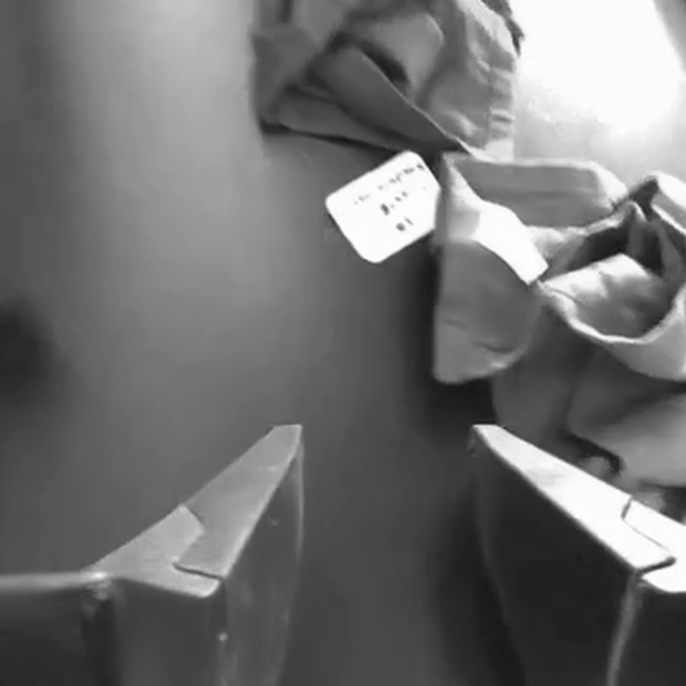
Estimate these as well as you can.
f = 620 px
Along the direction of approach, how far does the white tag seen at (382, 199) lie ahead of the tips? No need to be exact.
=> Around 18 cm
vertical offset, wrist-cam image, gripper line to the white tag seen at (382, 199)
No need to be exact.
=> Up: 2 cm
